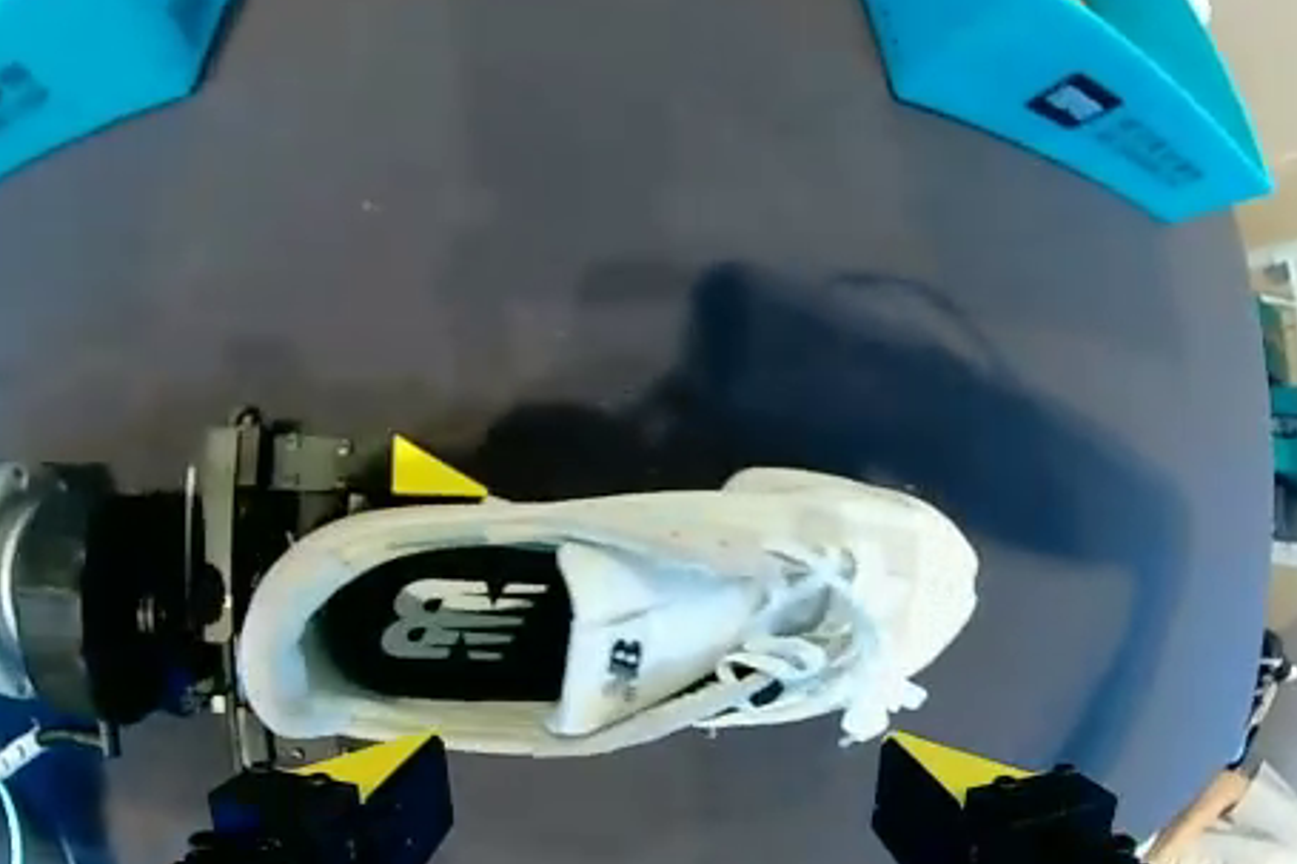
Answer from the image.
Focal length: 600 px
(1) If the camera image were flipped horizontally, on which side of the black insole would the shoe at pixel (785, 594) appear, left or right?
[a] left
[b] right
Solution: a
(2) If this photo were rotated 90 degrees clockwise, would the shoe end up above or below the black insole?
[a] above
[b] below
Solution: b
